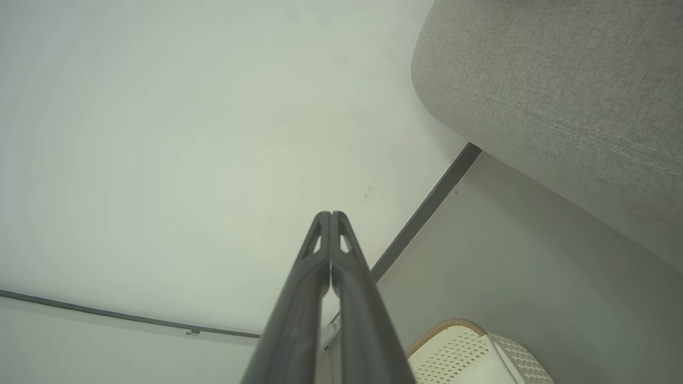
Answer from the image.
Along the camera's viewing axis, pixel (x=234, y=323) is 896 mm out.
Of pixel (x=221, y=183) and pixel (x=120, y=70), the one nearer the lens is pixel (x=120, y=70).
Of pixel (x=123, y=137) and pixel (x=140, y=52), the one sitting further away is pixel (x=123, y=137).
Along the camera's viewing axis, pixel (x=436, y=124) is 583 mm out.
In this image, the depth of pixel (x=419, y=164) is roughly 637 mm.
